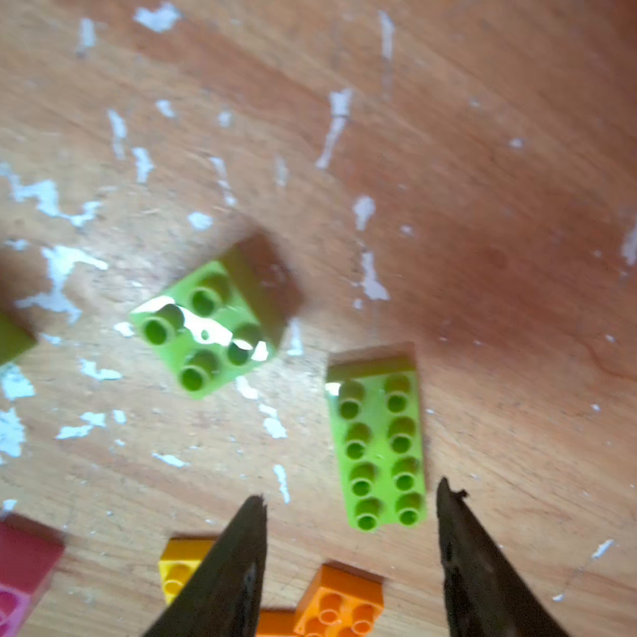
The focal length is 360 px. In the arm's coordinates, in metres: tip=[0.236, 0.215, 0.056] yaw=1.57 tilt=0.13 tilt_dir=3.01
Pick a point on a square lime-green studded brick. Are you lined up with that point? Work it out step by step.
Square lime-green studded brick: pixel (207, 325)
Going straight down, the gripper lands at: (354, 435)
Offset right in the picture ~ -0.043 m
Offset up in the picture ~ 0.041 m
Picture right, in the arm's axes = (cos(yaw), sin(yaw)) = (cos(1.57), sin(1.57)) = (0.001, 1.000)
Picture up, in the arm's axes = (-sin(yaw), cos(yaw)) = (-1.000, 0.001)
Move = offset right * picture right + offset up * picture up = -0.043 * (0.001, 1.000) + 0.041 * (-1.000, 0.001) = (-0.041, -0.043) m
Goal = tip + move = (0.236, 0.215) + (-0.041, -0.043) = (0.195, 0.172) m
Distance to move = sqrt((-0.041)**2 + (-0.043)**2) = 0.059 m
Lined up (within 0.02 m)? 0.059 >= 0.02, so no
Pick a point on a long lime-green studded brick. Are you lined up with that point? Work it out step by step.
Long lime-green studded brick: pixel (378, 446)
Going straight down, the gripper lands at: (354, 435)
Offset right in the picture ~ 0.009 m
Offset up in the picture ~ -0.007 m
Picture right, in the arm's axes = (cos(yaw), sin(yaw)) = (cos(1.57), sin(1.57)) = (0.001, 1.000)
Picture up, in the arm's axes = (-sin(yaw), cos(yaw)) = (-1.000, 0.001)
Move = offset right * picture right + offset up * picture up = 0.009 * (0.001, 1.000) + (-0.007) * (-1.000, 0.001) = (0.007, 0.009) m
Goal = tip + move = (0.236, 0.215) + (0.007, 0.009) = (0.243, 0.224) m
Distance to move = sqrt(0.007**2 + 0.009**2) = 0.011 m
Lined up (within 0.02 m)? 0.011 < 0.02, so yes
